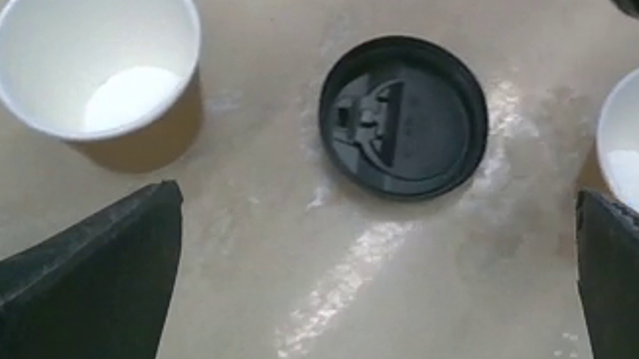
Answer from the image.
To line the gripper up with the lid at (401,113), it needs to move 0.1 cm right.
In the pointing direction, the distance still to close between the jaws and the lid at (401,113) is 18.4 cm.
